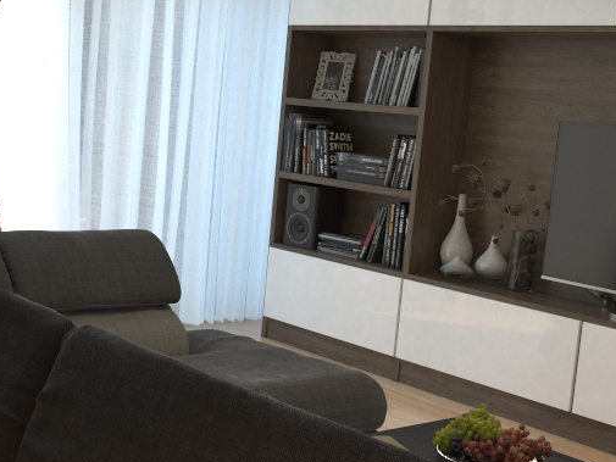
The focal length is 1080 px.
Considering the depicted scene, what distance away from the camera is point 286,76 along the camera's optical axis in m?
5.79

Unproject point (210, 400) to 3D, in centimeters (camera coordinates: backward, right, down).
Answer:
(-103, -9, 16)

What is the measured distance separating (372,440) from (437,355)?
4148mm

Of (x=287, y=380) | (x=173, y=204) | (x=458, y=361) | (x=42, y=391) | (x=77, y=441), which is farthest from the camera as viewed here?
(x=173, y=204)

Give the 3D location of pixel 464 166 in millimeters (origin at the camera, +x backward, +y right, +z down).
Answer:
(-5288, 761, -315)

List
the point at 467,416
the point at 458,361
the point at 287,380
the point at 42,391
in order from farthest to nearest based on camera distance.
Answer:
the point at 458,361
the point at 287,380
the point at 467,416
the point at 42,391

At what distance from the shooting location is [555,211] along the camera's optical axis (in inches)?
186

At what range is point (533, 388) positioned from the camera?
15.1ft

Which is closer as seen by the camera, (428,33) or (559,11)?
(559,11)

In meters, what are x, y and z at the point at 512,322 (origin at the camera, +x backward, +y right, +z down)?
(-4.67, 0.88, 0.39)

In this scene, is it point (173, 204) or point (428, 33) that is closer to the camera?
point (428, 33)

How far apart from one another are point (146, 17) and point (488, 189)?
6.39 ft

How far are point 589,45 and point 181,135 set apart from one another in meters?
2.19

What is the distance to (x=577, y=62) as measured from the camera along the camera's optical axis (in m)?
4.81

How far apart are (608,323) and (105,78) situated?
2.75m

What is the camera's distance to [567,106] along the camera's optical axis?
4848 mm

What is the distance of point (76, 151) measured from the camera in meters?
5.33

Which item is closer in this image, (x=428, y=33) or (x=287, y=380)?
(x=287, y=380)

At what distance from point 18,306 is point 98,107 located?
4310 millimetres

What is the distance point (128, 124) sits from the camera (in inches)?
218

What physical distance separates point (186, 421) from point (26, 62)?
428 centimetres

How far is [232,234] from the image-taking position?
6094 mm

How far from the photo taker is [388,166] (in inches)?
207
